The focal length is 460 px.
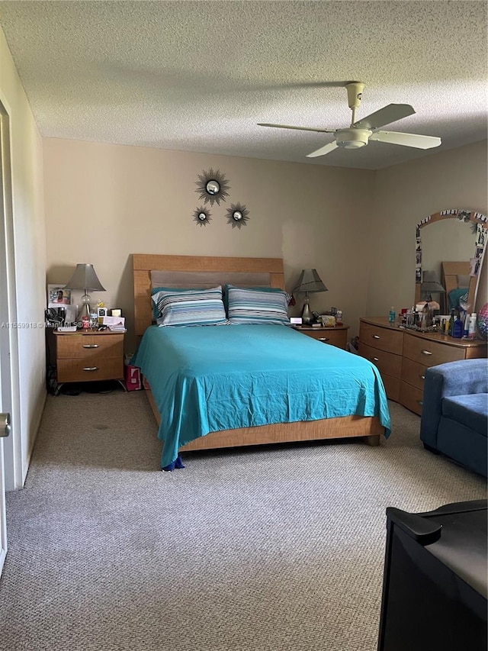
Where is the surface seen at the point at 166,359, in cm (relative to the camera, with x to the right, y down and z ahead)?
(-55, 24, 326)

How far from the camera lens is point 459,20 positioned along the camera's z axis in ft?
6.60

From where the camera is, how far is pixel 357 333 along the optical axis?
5.55 m

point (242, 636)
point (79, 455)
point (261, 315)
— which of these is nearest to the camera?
point (242, 636)

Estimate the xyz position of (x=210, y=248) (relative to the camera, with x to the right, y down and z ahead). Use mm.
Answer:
(-363, -823, 4895)

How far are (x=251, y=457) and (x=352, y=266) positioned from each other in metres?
3.10

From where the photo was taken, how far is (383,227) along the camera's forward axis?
5168 mm

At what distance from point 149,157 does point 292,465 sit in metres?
3.30

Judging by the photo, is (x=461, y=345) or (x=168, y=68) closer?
(x=168, y=68)

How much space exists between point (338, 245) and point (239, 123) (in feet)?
7.06

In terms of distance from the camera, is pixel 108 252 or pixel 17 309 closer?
pixel 17 309

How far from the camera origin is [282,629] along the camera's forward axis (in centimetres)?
167

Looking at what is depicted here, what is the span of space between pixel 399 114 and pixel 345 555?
2.25 metres

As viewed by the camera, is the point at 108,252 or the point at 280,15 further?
the point at 108,252

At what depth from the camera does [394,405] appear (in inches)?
163

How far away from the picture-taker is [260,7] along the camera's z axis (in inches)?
76.7

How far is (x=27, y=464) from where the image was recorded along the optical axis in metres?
2.79

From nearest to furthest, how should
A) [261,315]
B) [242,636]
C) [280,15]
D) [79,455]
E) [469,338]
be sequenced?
[242,636] → [280,15] → [79,455] → [469,338] → [261,315]

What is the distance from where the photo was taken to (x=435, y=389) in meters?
3.08

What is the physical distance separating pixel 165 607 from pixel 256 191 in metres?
4.09

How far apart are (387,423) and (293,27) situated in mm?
2454

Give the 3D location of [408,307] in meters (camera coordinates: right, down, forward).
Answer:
(1.69, -0.19, 4.71)

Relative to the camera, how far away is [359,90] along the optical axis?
109 inches
